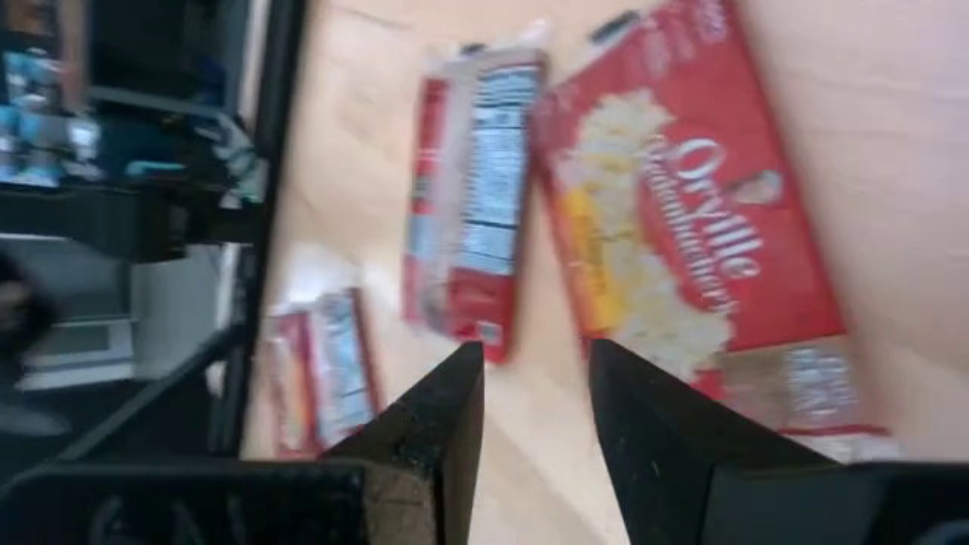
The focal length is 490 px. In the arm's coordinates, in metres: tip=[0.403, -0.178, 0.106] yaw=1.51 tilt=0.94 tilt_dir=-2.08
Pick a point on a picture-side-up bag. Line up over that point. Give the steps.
Picture-side-up bag: at (683, 259)
Spot straight below the gripper: (725, 331)
Offset right in the image: about -0.015 m
Offset up in the image: about 0.025 m
Image right, in the arm's axes = (cos(yaw), sin(yaw)) = (cos(1.51), sin(1.51)) = (0.061, 0.998)
Image up, in the arm's axes = (-sin(yaw), cos(yaw)) = (-0.998, 0.061)
Move = offset right * image right + offset up * image up = -0.015 * (0.061, 0.998) + 0.025 * (-0.998, 0.061) = (-0.026, -0.013) m
New position = tip + move = (0.403, -0.178) + (-0.026, -0.013) = (0.377, -0.191) m
Distance to move = sqrt((-0.026)^2 + (-0.013)^2) = 0.029 m
Lined up before the move (within 0.02 m)? 0.029 >= 0.02, so no
